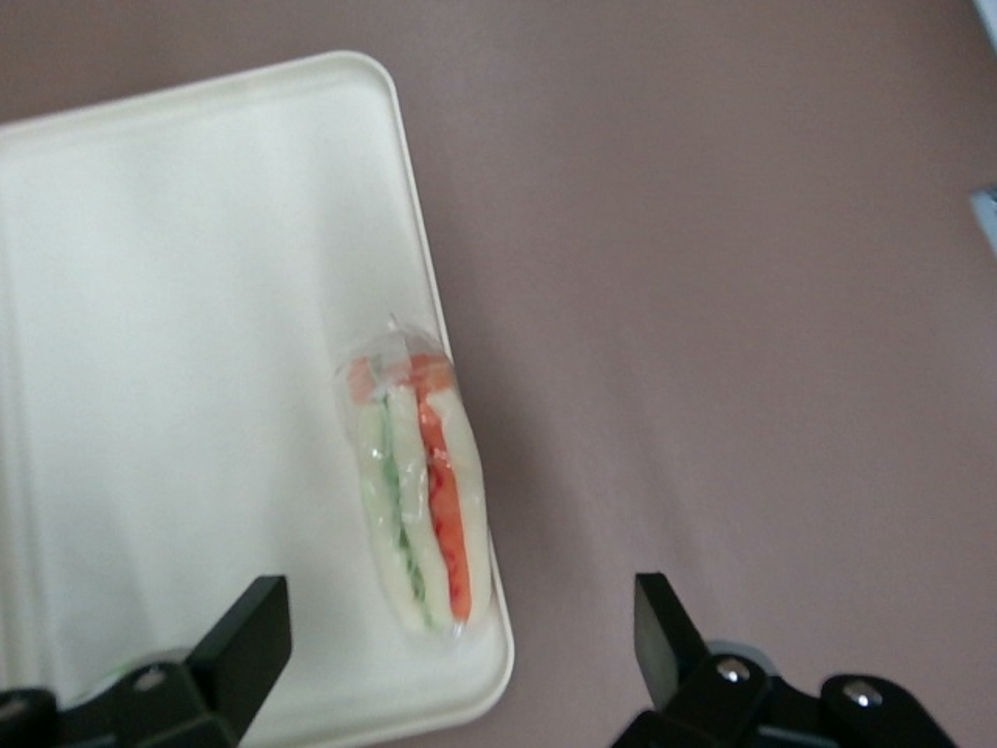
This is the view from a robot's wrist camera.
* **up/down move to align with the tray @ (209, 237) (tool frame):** 11 cm up
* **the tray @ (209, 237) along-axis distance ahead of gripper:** 21 cm
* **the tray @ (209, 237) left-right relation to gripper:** left
